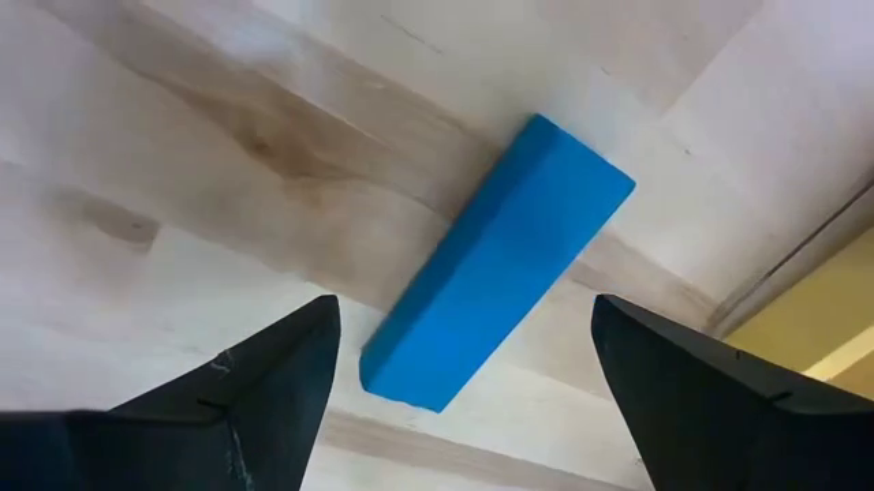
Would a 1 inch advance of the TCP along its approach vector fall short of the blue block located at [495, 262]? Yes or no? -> no
